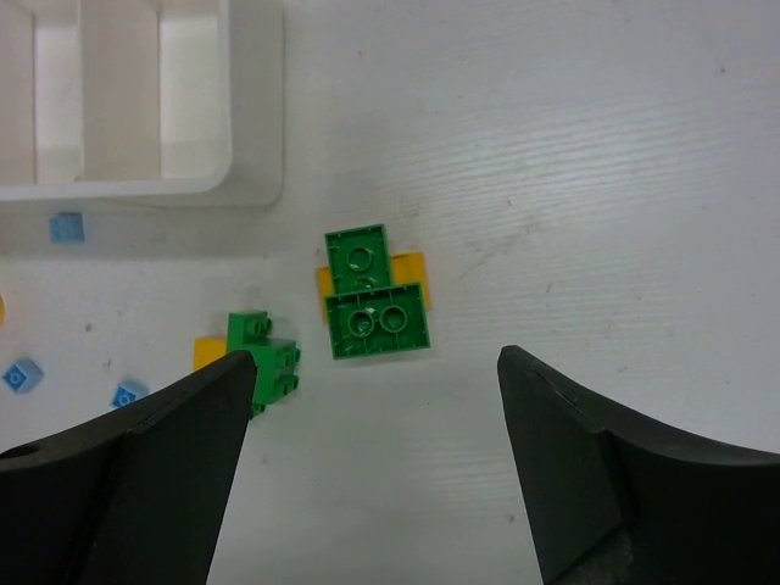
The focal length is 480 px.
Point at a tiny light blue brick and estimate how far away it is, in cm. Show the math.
Position in the image: (22, 377)
Endpoints: (12, 365), (34, 386)
Size in the image = √((34 - 12)² + (386 - 365)²) = 30 px
Actual size ≈ 1.9 cm
Depth = focal length × actual size / size in the image = 480 × 1.9 / 30 = 30.4 cm
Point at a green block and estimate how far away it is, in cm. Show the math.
Position in the image: (374, 322)
Endpoints: (329, 328), (426, 315)
Size in the image = √((426 - 329)² + (328 - 315)²) = 98 px
Actual size ≈ 4.7 cm
Depth = focal length × actual size / size in the image = 480 × 4.7 / 98 = 23.0 cm
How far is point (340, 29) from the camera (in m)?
0.279
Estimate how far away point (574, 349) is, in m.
0.268
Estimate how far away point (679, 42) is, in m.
0.255
